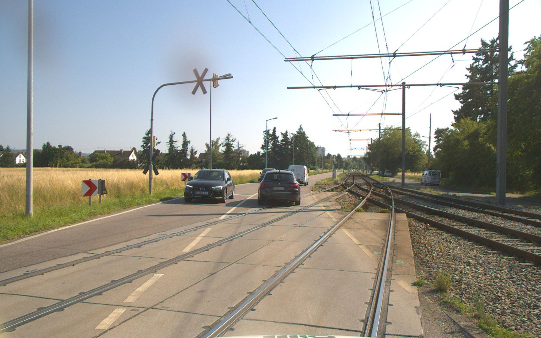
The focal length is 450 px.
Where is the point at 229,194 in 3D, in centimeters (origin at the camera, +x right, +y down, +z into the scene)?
(-214, 126, 2127)

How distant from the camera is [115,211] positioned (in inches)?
589

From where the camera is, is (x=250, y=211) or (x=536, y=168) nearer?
(x=250, y=211)

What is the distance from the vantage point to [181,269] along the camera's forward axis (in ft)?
22.8

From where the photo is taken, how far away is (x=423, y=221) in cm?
1505

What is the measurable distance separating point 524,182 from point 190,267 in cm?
4001

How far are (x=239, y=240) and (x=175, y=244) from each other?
138cm

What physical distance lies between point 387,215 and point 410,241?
5.61m

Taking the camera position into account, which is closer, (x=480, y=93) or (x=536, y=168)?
(x=536, y=168)

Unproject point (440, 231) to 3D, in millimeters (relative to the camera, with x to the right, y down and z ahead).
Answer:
(4470, 1679, 12250)

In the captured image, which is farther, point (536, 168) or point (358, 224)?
point (536, 168)

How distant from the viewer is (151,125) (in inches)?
872

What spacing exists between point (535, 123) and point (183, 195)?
842 inches

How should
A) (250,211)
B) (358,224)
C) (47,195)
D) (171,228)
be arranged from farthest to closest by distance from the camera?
(250,211) > (47,195) > (358,224) > (171,228)

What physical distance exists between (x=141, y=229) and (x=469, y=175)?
46120mm

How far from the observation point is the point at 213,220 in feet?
44.3

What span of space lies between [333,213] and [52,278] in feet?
35.8

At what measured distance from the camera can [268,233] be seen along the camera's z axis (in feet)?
35.4

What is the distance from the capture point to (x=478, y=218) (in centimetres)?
1484

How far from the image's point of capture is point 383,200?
25.3 meters

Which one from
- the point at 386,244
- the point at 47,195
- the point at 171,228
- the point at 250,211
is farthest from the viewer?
the point at 250,211

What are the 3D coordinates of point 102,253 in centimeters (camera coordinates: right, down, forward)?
(-316, 152, 834)

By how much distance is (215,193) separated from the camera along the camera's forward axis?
20.1 metres
